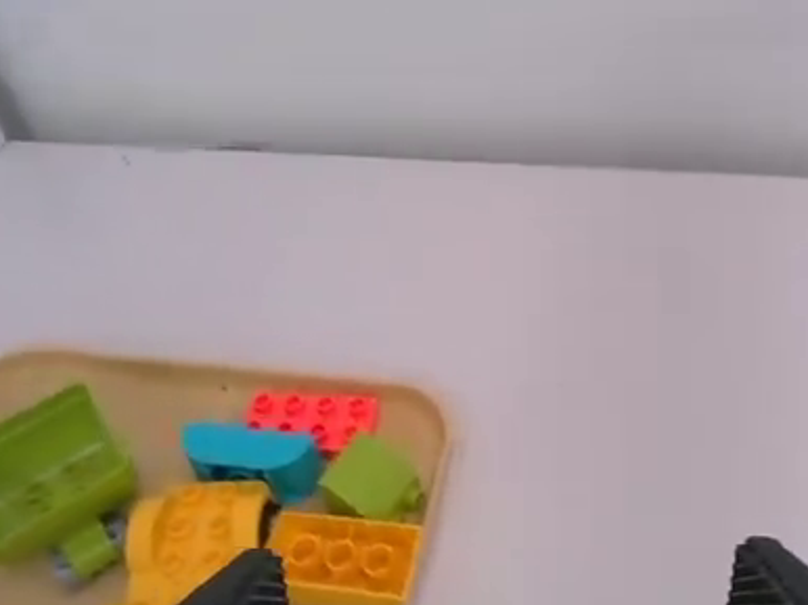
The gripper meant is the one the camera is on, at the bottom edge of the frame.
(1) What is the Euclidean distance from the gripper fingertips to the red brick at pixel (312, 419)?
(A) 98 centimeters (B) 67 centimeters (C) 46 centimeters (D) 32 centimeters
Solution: (D) 32 centimeters
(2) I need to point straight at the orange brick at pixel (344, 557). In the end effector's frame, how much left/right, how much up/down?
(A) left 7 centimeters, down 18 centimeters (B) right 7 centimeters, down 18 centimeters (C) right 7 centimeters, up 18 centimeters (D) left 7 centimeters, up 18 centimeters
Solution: (A) left 7 centimeters, down 18 centimeters
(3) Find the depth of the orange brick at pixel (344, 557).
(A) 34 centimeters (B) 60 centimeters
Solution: (A) 34 centimeters
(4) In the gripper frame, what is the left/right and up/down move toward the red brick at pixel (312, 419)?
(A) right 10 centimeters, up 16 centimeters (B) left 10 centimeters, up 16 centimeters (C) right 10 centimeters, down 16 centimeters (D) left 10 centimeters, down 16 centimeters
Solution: (D) left 10 centimeters, down 16 centimeters
